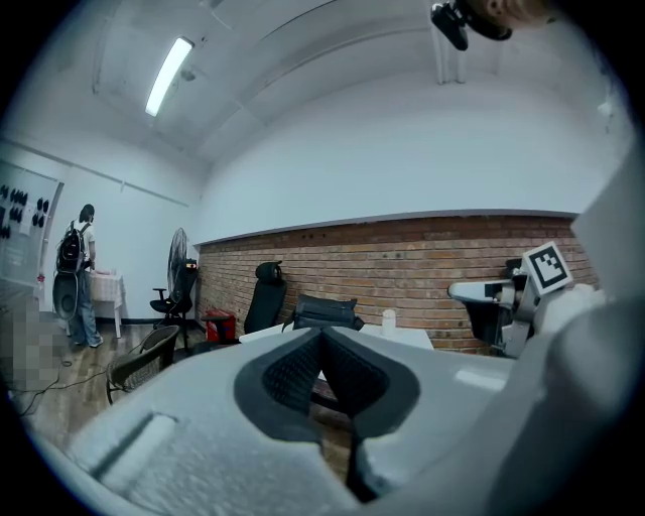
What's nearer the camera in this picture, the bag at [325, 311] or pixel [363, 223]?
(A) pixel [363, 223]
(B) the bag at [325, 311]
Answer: B
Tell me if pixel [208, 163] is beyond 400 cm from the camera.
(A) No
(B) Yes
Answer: A
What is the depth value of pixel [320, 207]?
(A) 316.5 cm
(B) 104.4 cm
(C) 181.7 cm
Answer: B
